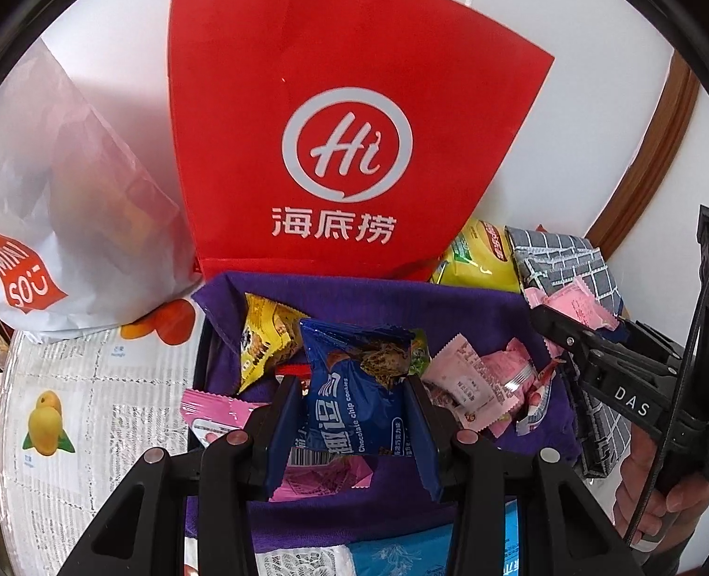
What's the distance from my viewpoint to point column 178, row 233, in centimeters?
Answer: 22.7
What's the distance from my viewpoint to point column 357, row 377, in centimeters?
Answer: 10.6
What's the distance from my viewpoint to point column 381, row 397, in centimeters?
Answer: 10.1
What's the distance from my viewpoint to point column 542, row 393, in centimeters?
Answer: 18.8
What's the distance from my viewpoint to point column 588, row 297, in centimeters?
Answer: 15.5
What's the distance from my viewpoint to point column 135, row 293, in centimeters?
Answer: 19.4
